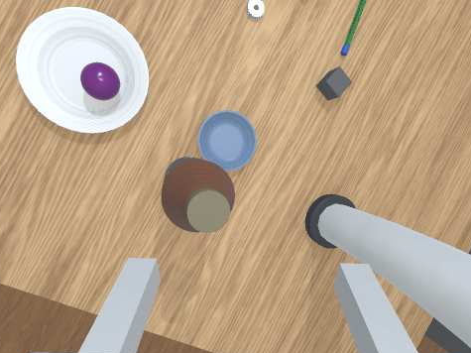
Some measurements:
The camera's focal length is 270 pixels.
Move the jaws to point at the cube at pixel (333, 83): how far each way?
A. right by 0.13 m and up by 0.01 m
B. left by 0.13 m and up by 0.01 m
Answer: A.
Side of the gear at pixel (252, 11) with respect to the end effector: left or right?
A. left
B. right
Answer: B.
How far forward of the tool tip is the cube at pixel (333, 83), along the tool axis?
A. 0.35 m
B. 0.22 m
Answer: A.
From the jaws, how far left or right is the ball at pixel (100, 80)?
A. right by 0.16 m
B. left by 0.16 m
Answer: B.
my fingertips and the point at (87, 126), less than 0.2 m apart?
A. Yes
B. No
Answer: B.
How far should the end effector advance along its axis to be level with the ball at pixel (100, 80)?
A. 0.13 m
B. 0.50 m
C. 0.98 m
D. 0.26 m
Answer: D.
How far does the bowl at pixel (227, 140) lie from the point of view of this shot?
A. 0.39 m
B. 0.06 m
C. 0.21 m
D. 0.11 m
Answer: A.
